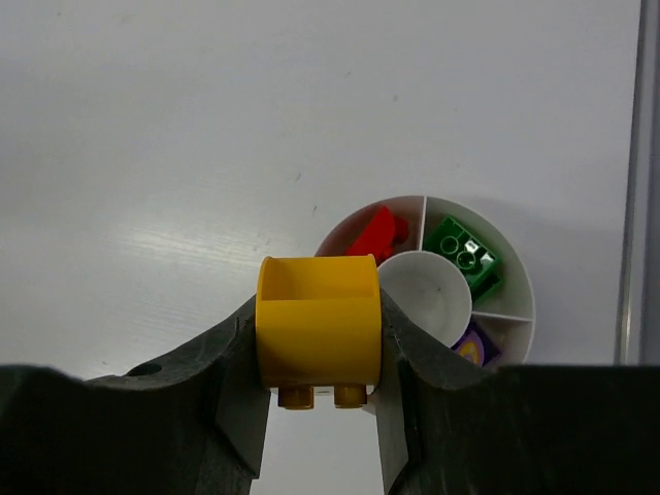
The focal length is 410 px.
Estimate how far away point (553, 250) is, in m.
0.343
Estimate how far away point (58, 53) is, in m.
0.443
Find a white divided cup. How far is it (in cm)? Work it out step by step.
Location: (429, 289)
Opposite edges: (395, 255), (466, 327)
Span in pixels = sqrt((466 - 395)^2 + (327 - 255)^2) = 101 px
Actual span: about 5.8 cm
Depth = focal length * actual span / span in pixels = 410 * 5.8 / 101 = 23.5 cm
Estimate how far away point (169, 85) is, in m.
0.418
